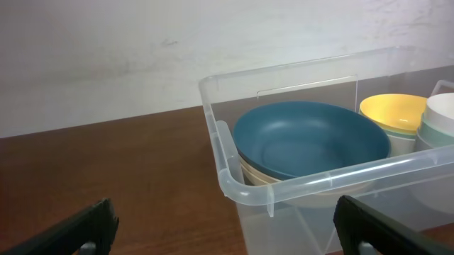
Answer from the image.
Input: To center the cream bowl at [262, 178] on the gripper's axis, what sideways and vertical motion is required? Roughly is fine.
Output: 0.04 m right, 0.10 m down.
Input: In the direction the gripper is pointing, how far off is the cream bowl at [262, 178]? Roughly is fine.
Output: Around 0.14 m.
